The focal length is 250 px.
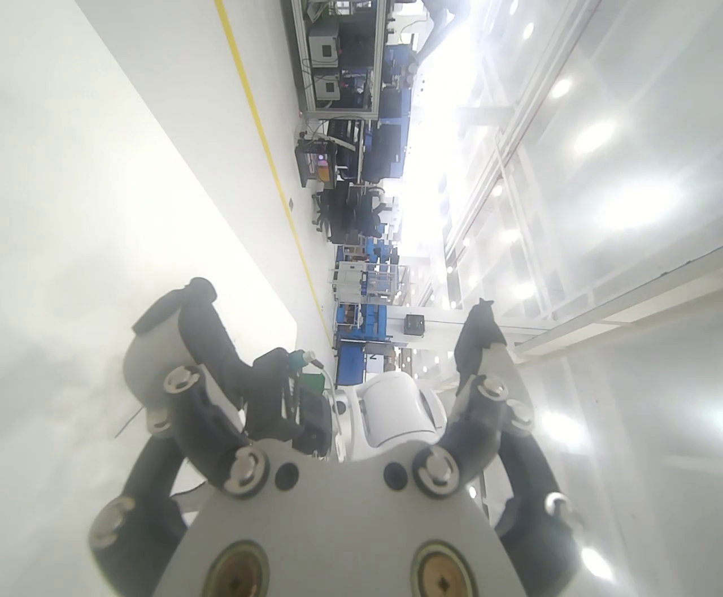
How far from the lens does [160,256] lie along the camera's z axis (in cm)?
32.6

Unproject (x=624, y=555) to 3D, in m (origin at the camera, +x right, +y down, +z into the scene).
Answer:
(3.666, 3.424, 3.336)

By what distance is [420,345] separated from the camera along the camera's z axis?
20.151 ft

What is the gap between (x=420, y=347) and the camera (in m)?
6.185

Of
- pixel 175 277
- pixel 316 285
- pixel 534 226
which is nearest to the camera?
pixel 175 277

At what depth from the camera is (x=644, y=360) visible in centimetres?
346.8

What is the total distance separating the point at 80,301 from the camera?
23.7 cm

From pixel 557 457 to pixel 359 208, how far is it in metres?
5.447

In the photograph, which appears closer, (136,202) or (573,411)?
(136,202)

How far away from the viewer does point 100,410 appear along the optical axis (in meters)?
0.259

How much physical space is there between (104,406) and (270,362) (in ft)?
0.682

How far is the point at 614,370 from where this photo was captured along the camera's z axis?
12.472 ft

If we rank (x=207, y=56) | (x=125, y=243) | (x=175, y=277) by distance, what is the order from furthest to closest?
1. (x=207, y=56)
2. (x=175, y=277)
3. (x=125, y=243)

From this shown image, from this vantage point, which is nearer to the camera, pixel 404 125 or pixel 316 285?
pixel 404 125

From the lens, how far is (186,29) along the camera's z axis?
1.197 metres

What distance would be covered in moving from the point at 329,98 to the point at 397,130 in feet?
3.027

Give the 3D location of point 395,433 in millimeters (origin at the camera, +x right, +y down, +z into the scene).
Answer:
(52, 151, 279)

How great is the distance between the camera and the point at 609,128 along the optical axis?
3.712 m

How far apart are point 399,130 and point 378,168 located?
0.504 m

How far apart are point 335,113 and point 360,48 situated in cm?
64.7

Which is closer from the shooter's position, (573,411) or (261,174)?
(261,174)

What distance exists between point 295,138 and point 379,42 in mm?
1287

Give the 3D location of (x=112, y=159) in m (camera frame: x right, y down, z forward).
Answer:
(-0.244, -0.142, 0.262)
